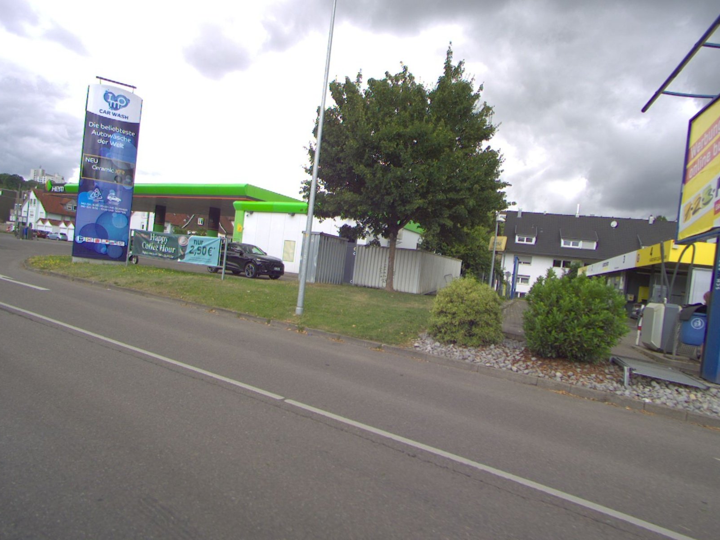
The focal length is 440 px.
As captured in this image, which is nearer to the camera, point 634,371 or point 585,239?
point 634,371

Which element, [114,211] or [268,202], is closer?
[114,211]

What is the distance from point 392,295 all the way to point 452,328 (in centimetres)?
619

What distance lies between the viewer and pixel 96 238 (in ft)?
62.7

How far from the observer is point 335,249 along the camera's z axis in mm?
19411

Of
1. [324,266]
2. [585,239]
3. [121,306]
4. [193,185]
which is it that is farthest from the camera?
[585,239]

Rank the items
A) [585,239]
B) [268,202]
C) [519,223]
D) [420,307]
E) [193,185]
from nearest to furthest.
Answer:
1. [420,307]
2. [268,202]
3. [193,185]
4. [585,239]
5. [519,223]

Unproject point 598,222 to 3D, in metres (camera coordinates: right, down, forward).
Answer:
(33.87, -6.43, 63.48)

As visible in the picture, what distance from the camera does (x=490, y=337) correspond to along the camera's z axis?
8.98m

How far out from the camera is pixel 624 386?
7161 millimetres

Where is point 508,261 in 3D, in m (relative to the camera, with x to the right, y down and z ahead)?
(21.04, -1.17, 63.03)

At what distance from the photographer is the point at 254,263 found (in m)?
21.7

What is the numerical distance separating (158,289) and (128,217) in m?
8.09

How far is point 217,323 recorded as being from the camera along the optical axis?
9906mm

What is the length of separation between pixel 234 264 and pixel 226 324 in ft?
41.9

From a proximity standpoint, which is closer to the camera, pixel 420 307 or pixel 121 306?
pixel 121 306

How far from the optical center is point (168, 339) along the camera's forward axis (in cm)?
775

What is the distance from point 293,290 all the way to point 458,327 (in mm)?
6740

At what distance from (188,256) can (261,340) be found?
30.2ft

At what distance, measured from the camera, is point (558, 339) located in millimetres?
7869

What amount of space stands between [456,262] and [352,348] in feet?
48.3

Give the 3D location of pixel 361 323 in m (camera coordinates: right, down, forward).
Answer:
(0.04, 1.21, 10.37)

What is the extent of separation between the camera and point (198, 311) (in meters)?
11.4
